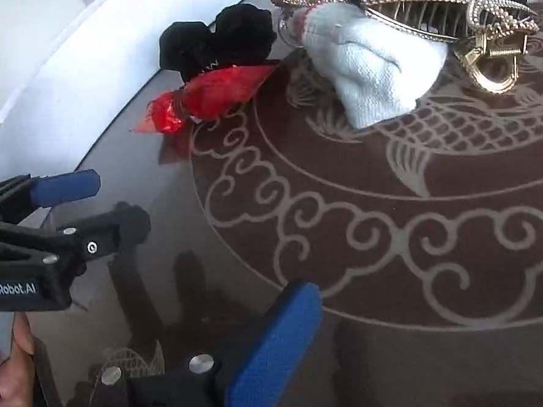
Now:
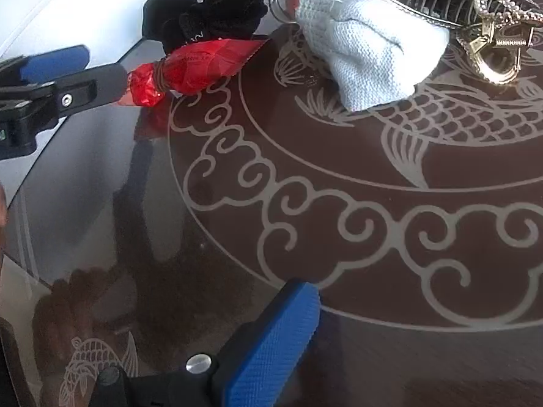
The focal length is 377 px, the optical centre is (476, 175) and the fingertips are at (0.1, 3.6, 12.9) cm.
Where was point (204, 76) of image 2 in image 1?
[220, 102]
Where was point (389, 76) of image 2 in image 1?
[388, 93]
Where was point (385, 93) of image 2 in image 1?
[386, 110]
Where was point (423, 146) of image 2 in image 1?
[426, 157]
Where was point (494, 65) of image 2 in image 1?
[492, 75]
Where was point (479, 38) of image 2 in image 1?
[473, 50]
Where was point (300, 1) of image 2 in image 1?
[305, 27]
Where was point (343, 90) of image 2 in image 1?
[348, 109]
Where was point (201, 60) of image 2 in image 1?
[217, 87]
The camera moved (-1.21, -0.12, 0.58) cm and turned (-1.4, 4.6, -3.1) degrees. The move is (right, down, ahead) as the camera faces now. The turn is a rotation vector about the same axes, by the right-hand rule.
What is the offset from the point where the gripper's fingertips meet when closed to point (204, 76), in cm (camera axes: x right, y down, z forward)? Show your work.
In image 1: (220, 102)
Lens distortion: too large to triangulate
Depth ≈ 15.4 cm
Right of the camera ≈ -14.2 cm
Down from the camera ≈ -5.2 cm
Offset = (right, down, depth) − fingertips = (-14.2, -5.2, 15.4) − (0.1, 3.6, 12.9) = (-14.3, -8.8, 2.5) cm
Between the fingers? no
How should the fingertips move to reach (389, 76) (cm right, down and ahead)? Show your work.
In image 1: (388, 93)
Lens distortion: small
With the camera's turn undone = (388, 93) rotated by (1.4, -4.6, 3.1) degrees = (360, 76)
Disparity in x = 360 − 389 = -29 px
Pixels from centre = 360 − 476 = -116 px
Depth = (focal length × move right − pixels from centre × move ahead) ÷ disparity = (377 × (-1.21) − (-116) × 0.58) ÷ (-29) = (-456.17 − (-67.28)) ÷ (-29) = -388.89 ÷ (-29) = 13.4 cm
Right of the camera ≈ -3.2 cm
Down from the camera ≈ -3.7 cm
Offset = (right, down, depth) − fingertips = (-3.2, -3.7, 13.4) − (0.1, 3.6, 12.9) = (-3.3, -7.3, 0.5) cm
Between the fingers? no
